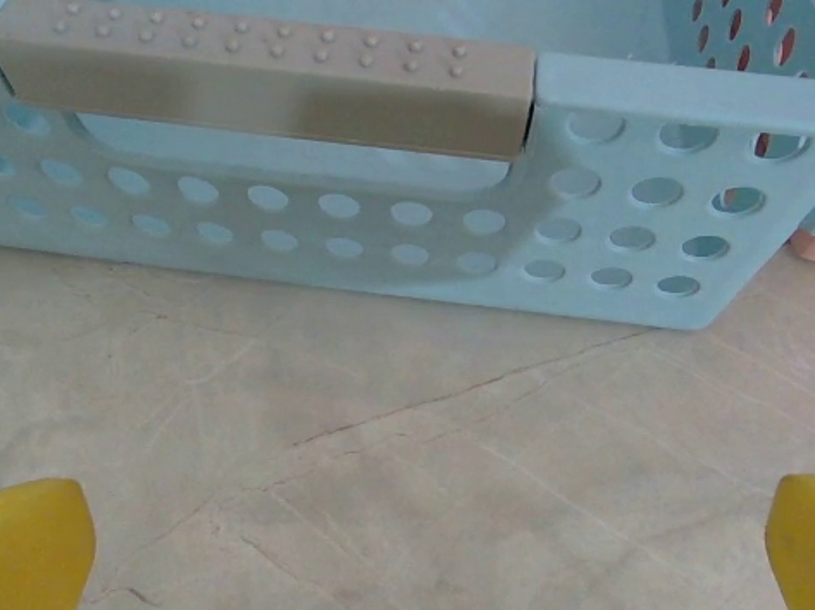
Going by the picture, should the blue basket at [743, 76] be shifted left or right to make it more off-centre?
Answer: right
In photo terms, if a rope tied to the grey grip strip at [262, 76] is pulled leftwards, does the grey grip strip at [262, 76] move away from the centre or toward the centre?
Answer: away from the centre
